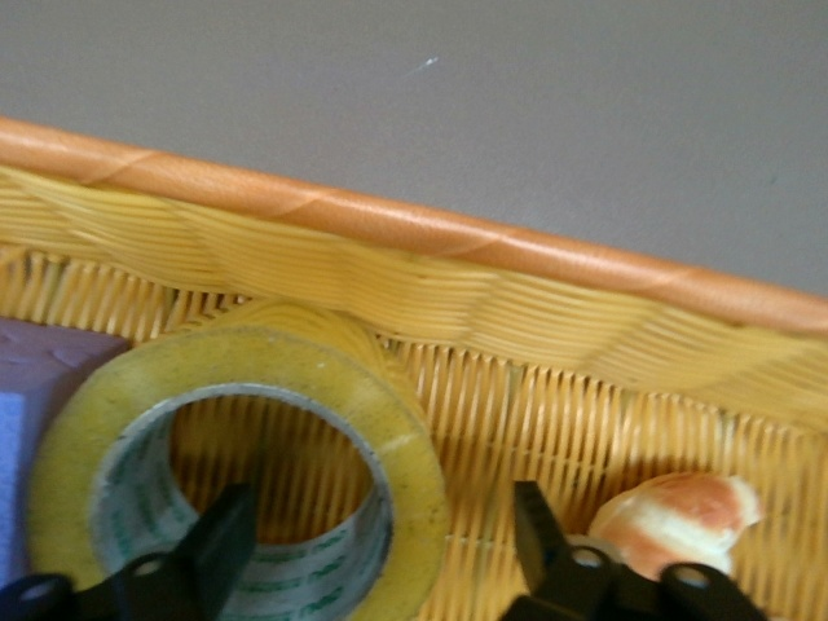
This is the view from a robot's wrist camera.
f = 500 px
(1) Does the hand have to go higher or lower in its camera image to point at the yellow basket at (585,369)?
A) down
B) up
Solution: B
(2) What forward advance puts the fingertips level with the yellow basket at (585,369)?
Solution: 2.5 centimetres
(3) from the fingertips, is the tape at (108,505) under 6 centimetres away
A) Yes
B) No
Solution: B
